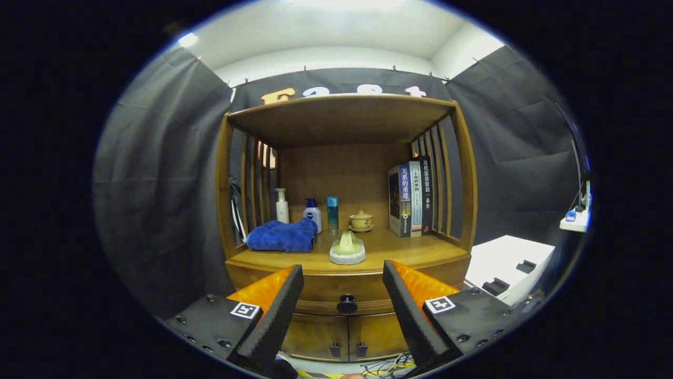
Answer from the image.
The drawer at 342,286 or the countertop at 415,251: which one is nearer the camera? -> drawer
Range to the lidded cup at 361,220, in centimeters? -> 61.3
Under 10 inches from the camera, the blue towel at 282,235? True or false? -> False.
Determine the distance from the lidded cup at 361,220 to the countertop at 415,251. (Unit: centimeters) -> 26.4
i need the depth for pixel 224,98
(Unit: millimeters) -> 1005
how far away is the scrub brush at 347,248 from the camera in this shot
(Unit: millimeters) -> 352
